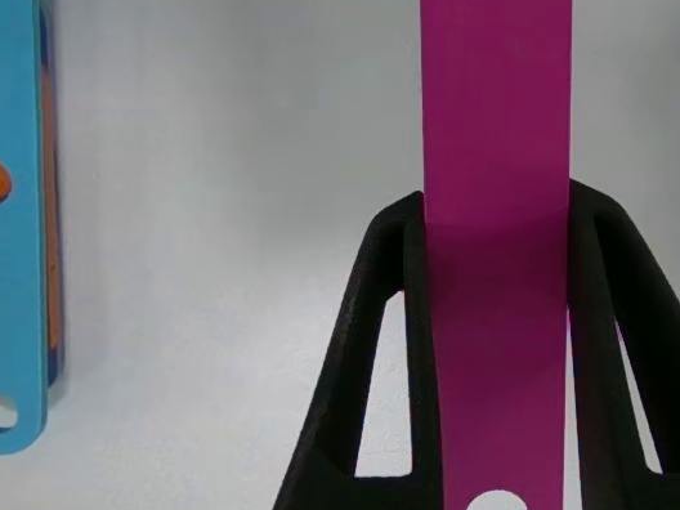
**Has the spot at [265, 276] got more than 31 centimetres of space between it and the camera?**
no

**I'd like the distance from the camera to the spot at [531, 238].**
about 12.0 centimetres

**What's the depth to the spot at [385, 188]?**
about 18.5 centimetres

